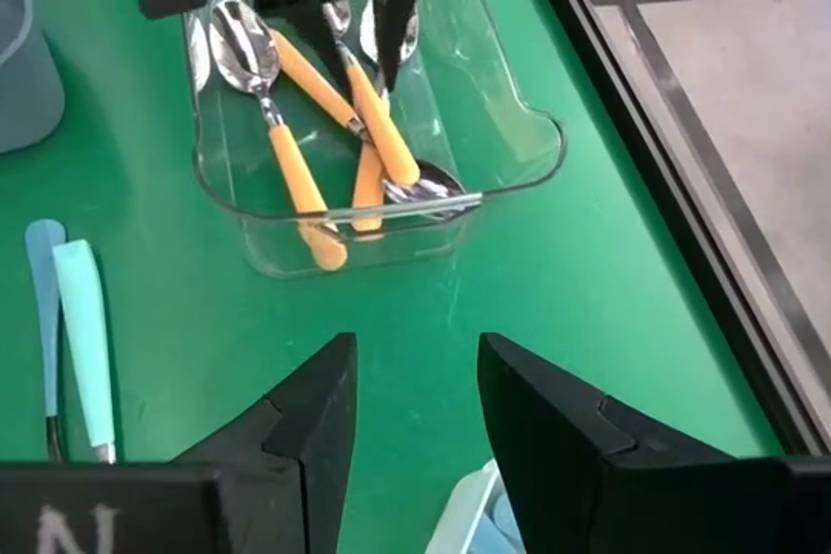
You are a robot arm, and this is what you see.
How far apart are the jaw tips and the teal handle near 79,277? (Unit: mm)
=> 233
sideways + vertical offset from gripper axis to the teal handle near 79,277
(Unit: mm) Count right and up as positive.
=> -172, -40
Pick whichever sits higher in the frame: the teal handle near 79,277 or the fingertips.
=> the teal handle near 79,277
